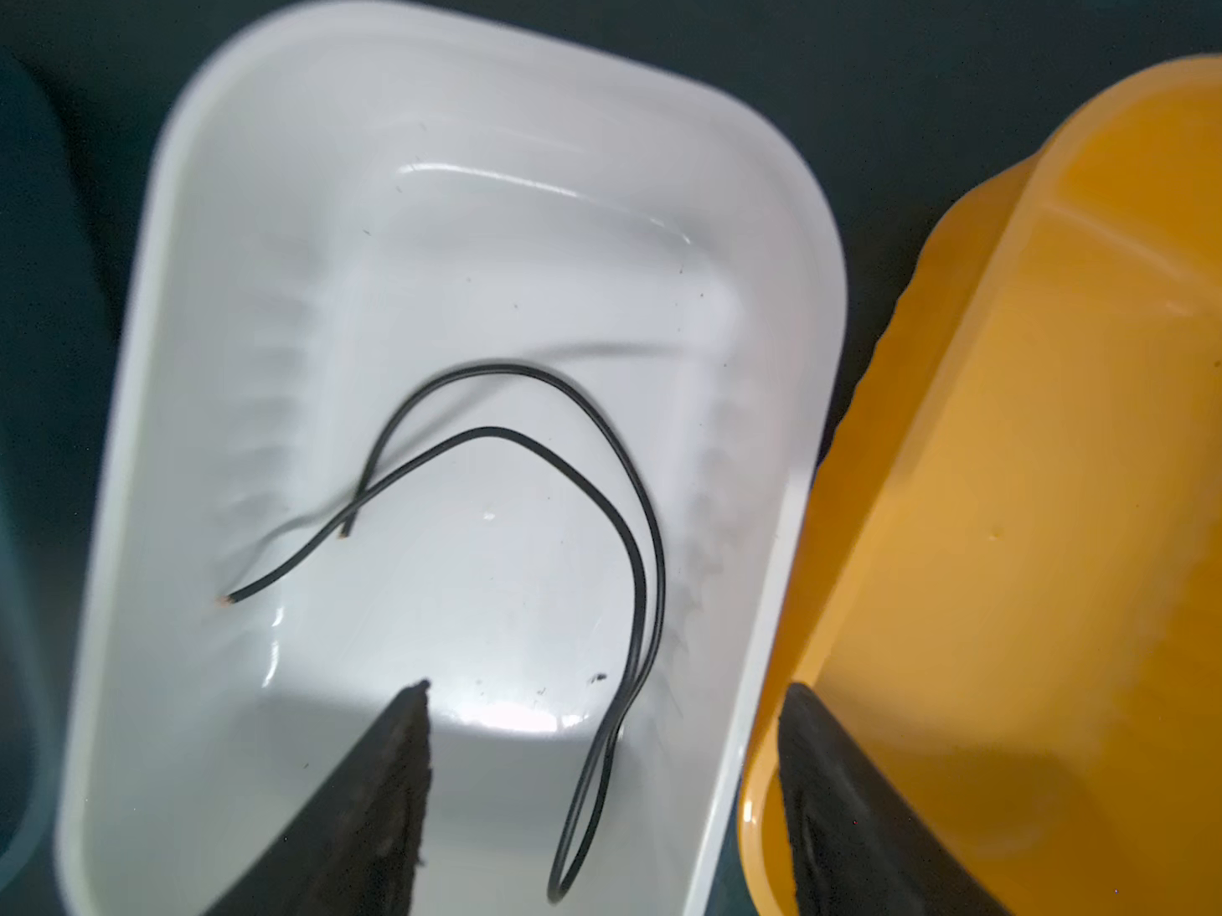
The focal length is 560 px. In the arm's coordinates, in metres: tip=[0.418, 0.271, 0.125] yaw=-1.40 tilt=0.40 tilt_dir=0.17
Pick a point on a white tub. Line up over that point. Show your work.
White tub: pixel (434, 192)
Going straight down, the gripper lands at: (597, 529)
Error right in the image ≈ -0.053 m
Error up in the image ≈ 0.107 m
Image right, in the arm's axes = (cos(yaw), sin(yaw)) = (cos(-1.40), sin(-1.40)) = (0.170, -0.985)
Image up, in the arm's axes = (-sin(yaw), cos(yaw)) = (0.985, 0.170)
Move = error right × image right + error up × image up = -0.053 × (0.170, -0.985) + 0.107 × (0.985, 0.170) = (0.096, 0.070) m
Goal = tip + move = (0.418, 0.271) + (0.096, 0.070) = (0.514, 0.341) m
Length of the move = √(0.096² + 0.070²) = 0.119 m
Lined up to begin with (within 0.02 m)? 0.119 ≥ 0.02, so no
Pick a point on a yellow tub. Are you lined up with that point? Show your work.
Yellow tub: pixel (1081, 610)
Going straight down, the gripper lands at: (597, 529)
Error right in the image ≈ 0.177 m
Error up in the image ≈ -0.032 m
Image right, in the arm's axes = (cos(yaw), sin(yaw)) = (cos(-1.40), sin(-1.40)) = (0.170, -0.985)
Image up, in the arm's axes = (-sin(yaw), cos(yaw)) = (0.985, 0.170)
Move = error right × image right + error up × image up = 0.177 × (0.170, -0.985) + (-0.032) × (0.985, 0.170) = (-0.001, -0.180) m
Goal = tip + move = (0.418, 0.271) + (-0.001, -0.180) = (0.417, 0.091) m
Length of the move = √((-0.001)² + (-0.180)²) = 0.180 m
Lined up (within 0.02 m)? 0.180 ≥ 0.02, so no
